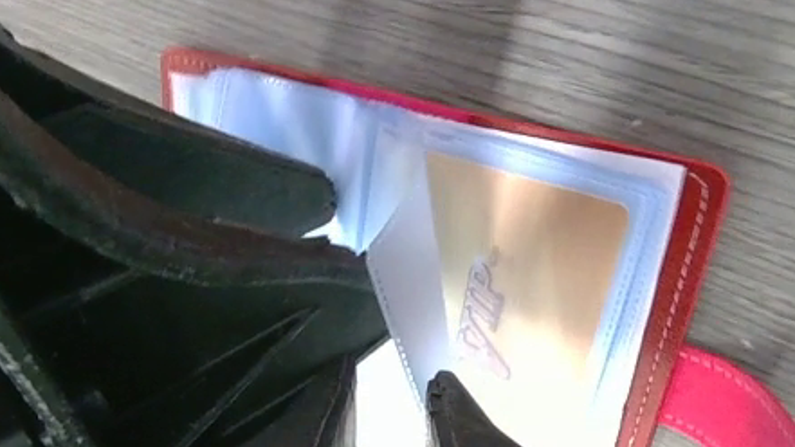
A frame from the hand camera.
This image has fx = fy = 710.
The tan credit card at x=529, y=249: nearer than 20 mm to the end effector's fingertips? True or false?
False

